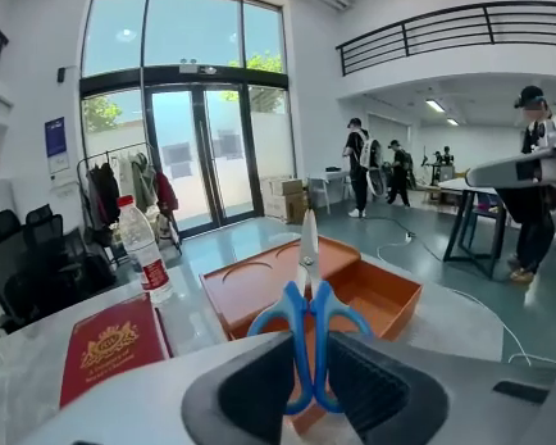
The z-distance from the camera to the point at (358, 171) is 2795 millimetres.
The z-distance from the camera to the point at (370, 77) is 3101 millimetres.
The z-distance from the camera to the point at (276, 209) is 3308 millimetres.
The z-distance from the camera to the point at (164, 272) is 384 millimetres.
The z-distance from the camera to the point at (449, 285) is 1106 millimetres.
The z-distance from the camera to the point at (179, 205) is 2936 millimetres.
